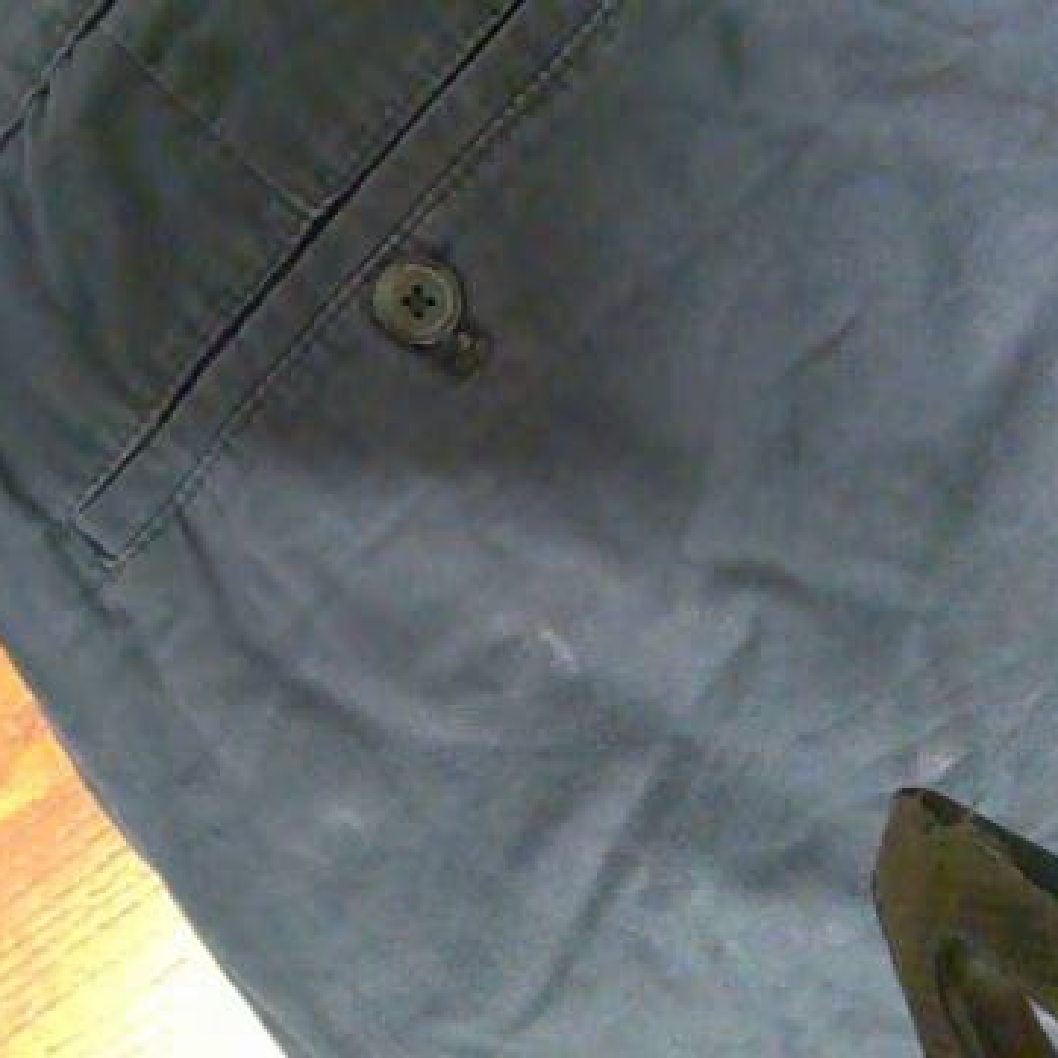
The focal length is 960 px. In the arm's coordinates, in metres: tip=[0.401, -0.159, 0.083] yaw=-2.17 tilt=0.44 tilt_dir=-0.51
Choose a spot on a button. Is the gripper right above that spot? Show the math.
Button: at (418, 289)
Going straight down, the gripper lands at: (418, 729)
Gap right in the image ≈ 0.000 m
Gap up in the image ≈ 0.076 m
Image right, in the arm's axes = (cos(yaw), sin(yaw)) = (cos(-2.17), sin(-2.17)) = (-0.564, -0.826)
Image up, in the arm's axes = (-sin(yaw), cos(yaw)) = (0.826, -0.564)
Move = gap right × image right + gap up × image up = 0.000 × (-0.564, -0.826) + 0.076 × (0.826, -0.564) = (0.063, -0.043) m
New position = tip + move = (0.401, -0.159) + (0.063, -0.043) = (0.464, -0.202) m
Length of the move = √(0.063² + (-0.043)²) = 0.076 m
Lined up (within 0.02 m)? 0.076 ≥ 0.02, so no
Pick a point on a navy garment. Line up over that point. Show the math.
Navy garment: at (509, 633)
Going straight down, the gripper lands at: (418, 729)
Gap right in the image ≈ 0.015 m
Gap up in the image ≈ 0.017 m
Image right, in the arm's axes = (cos(yaw), sin(yaw)) = (cos(-2.17), sin(-2.17)) = (-0.564, -0.826)
Image up, in the arm's axes = (-sin(yaw), cos(yaw)) = (0.826, -0.564)
Move = gap right × image right + gap up × image up = 0.015 × (-0.564, -0.826) + 0.017 × (0.826, -0.564) = (0.006, -0.022) m
New position = tip + move = (0.401, -0.159) + (0.006, -0.022) = (0.407, -0.181) m
Length of the move = √(0.006² + (-0.022)²) = 0.023 m
Already lined up (within 0.02 m)? 0.023 ≥ 0.02, so no
